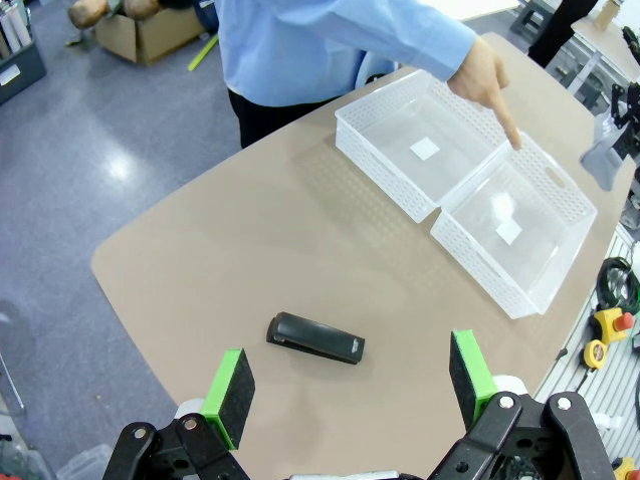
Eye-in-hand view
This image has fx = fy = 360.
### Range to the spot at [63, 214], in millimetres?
1431

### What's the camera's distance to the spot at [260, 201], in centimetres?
53.6

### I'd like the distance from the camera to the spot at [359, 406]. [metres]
0.427

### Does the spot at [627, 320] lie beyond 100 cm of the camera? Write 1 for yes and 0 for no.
0

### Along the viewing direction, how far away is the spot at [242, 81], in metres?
0.626

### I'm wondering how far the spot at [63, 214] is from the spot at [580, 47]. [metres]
4.266

